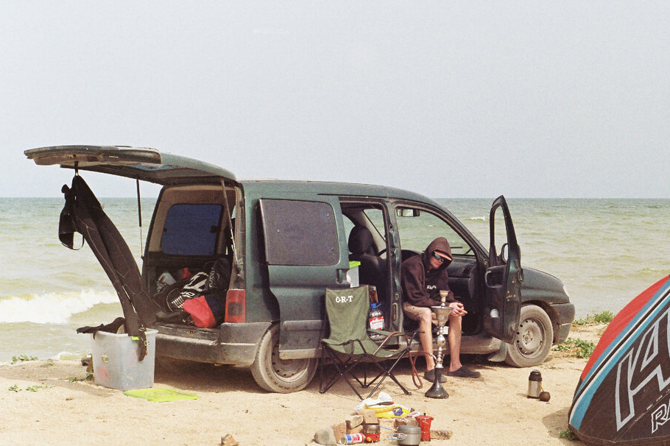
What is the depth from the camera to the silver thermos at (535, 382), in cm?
734.4
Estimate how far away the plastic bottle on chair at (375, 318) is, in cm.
764.1
